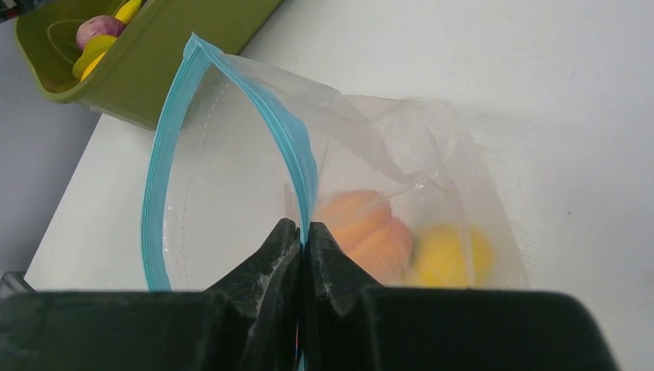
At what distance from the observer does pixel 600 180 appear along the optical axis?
33.5 centimetres

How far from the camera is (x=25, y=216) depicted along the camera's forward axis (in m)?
0.647

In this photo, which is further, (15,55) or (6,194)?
(6,194)

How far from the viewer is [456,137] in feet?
1.271

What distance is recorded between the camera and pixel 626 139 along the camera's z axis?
0.335 meters

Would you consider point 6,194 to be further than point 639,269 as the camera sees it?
Yes

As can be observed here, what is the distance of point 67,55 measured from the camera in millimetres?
560

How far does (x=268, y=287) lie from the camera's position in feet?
0.266

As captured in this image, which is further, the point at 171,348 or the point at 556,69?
the point at 556,69

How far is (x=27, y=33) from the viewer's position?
1.698ft

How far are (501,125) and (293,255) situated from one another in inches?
13.25

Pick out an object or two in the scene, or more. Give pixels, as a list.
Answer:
- orange fruit (369, 230)
- yellow fruit (444, 255)

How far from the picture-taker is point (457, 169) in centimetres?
37.2

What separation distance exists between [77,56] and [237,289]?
2.148ft

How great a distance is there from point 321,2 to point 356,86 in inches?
5.86

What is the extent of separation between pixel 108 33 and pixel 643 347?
2.282ft

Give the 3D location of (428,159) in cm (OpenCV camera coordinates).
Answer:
(9.7, -2.5, 37.2)

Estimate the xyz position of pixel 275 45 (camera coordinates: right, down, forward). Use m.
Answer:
(-0.074, -0.197, 0.528)
